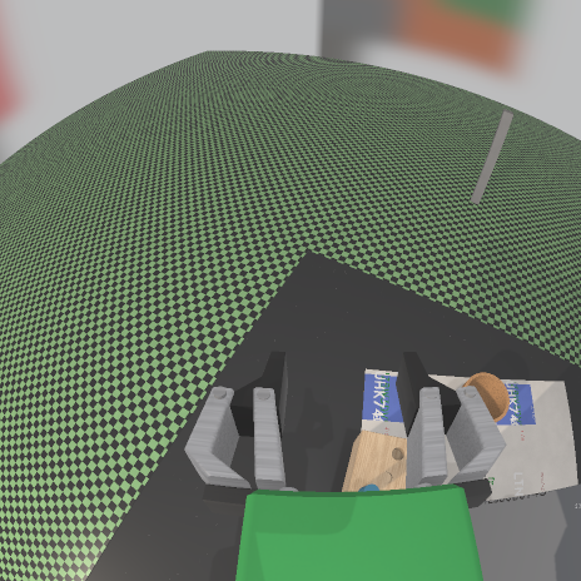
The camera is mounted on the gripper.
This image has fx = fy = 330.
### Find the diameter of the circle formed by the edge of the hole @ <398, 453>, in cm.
1.3cm

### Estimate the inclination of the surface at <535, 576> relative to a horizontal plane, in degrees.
79 degrees

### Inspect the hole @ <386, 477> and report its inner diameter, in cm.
1.2cm

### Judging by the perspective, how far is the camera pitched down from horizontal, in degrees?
52 degrees

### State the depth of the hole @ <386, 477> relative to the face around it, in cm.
0.3cm

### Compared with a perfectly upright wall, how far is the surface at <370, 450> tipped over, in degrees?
90 degrees

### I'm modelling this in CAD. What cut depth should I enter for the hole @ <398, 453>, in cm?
1.0cm

